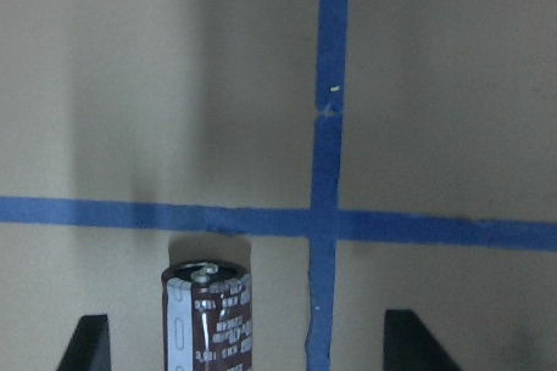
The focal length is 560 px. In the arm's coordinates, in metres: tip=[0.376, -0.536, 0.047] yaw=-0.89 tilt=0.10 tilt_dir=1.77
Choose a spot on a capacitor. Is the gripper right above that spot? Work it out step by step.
Capacitor: pixel (209, 325)
Spot straight below the gripper: (243, 305)
Offset right in the image ≈ -0.011 m
Offset up in the image ≈ -0.005 m
Image right, in the arm's axes = (cos(yaw), sin(yaw)) = (cos(-0.89), sin(-0.89)) = (0.629, -0.777)
Image up, in the arm's axes = (-sin(yaw), cos(yaw)) = (0.777, 0.629)
Move = offset right · image right + offset up · image up = -0.011 · (0.629, -0.777) + (-0.005) · (0.777, 0.629) = (-0.011, 0.005) m
Goal = tip + move = (0.376, -0.536) + (-0.011, 0.005) = (0.365, -0.531) m
Length of the move = √((-0.011)² + 0.005²) = 0.012 m
Lined up (within 0.02 m)? 0.012 < 0.02, so yes
